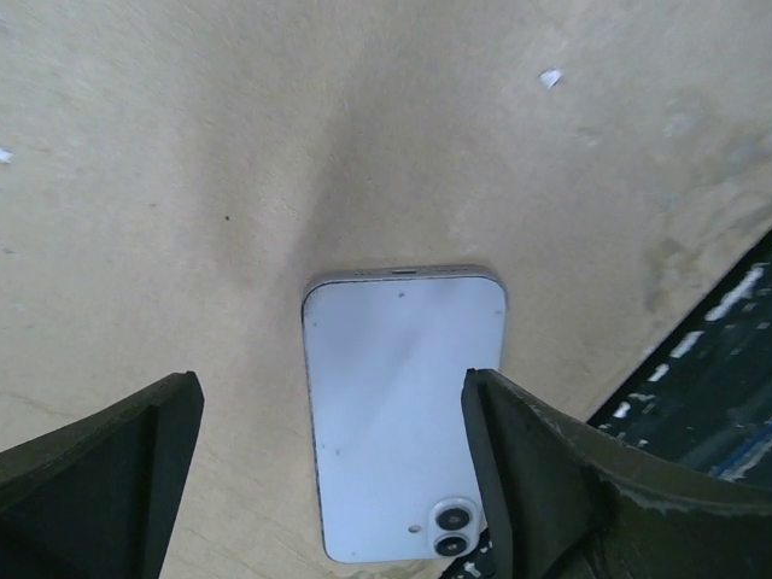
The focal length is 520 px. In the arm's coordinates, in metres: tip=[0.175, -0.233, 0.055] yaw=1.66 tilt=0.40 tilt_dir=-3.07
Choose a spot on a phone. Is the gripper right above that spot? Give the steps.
Phone: at (404, 326)
Where the gripper would land: (337, 324)
Error right in the image: about 0.023 m
Error up in the image: about -0.001 m
Image right, in the arm's axes = (cos(yaw), sin(yaw)) = (cos(1.66), sin(1.66)) = (-0.089, 0.996)
Image up, in the arm's axes = (-sin(yaw), cos(yaw)) = (-0.996, -0.089)
Move = error right * image right + error up * image up = 0.023 * (-0.089, 0.996) + (-0.001) * (-0.996, -0.089) = (-0.001, 0.023) m
Target = tip + move = (0.175, -0.233) + (-0.001, 0.023) = (0.174, -0.210) m
Length of the move = sqrt((-0.001)^2 + 0.023^2) = 0.023 m
Lined up (within 0.02 m)? 0.023 >= 0.02, so no
